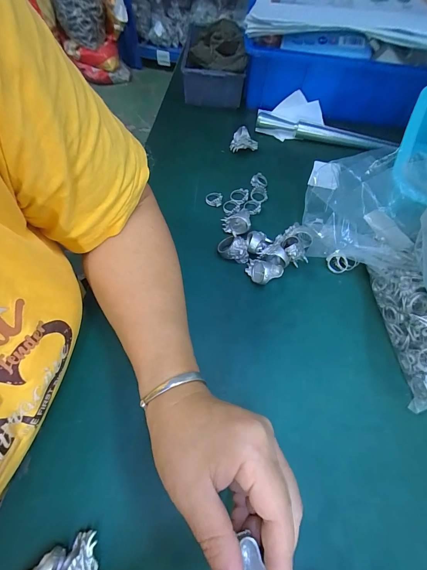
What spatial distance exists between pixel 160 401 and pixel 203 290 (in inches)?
5.38

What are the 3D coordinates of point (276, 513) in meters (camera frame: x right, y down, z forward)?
(0.033, 0.120, 0.145)

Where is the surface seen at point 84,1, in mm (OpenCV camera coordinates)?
(-875, -1919, 1866)

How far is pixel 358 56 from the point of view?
36.5 cm

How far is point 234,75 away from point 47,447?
1.686 feet

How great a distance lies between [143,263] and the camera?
23.3cm

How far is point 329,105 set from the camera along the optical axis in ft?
1.38

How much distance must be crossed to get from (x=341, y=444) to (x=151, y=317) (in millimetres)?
199

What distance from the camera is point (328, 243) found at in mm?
307

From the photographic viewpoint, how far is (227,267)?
1.048ft

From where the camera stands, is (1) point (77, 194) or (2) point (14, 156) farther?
(1) point (77, 194)

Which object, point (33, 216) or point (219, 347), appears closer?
point (33, 216)

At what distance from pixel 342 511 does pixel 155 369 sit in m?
0.19

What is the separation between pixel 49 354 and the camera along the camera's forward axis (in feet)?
0.66

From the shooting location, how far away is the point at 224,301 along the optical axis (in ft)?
0.98

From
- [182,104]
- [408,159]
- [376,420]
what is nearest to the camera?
[376,420]

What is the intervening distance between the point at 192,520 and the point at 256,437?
0.06 m

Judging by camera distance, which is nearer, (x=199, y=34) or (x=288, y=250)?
(x=288, y=250)

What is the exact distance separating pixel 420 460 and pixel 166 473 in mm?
224

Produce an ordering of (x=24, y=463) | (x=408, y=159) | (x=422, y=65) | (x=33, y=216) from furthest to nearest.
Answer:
1. (x=422, y=65)
2. (x=408, y=159)
3. (x=24, y=463)
4. (x=33, y=216)

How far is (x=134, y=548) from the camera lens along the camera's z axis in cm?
20.5

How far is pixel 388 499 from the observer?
225 mm

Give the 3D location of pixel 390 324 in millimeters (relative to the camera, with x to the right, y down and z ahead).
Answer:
(180, 40, 280)
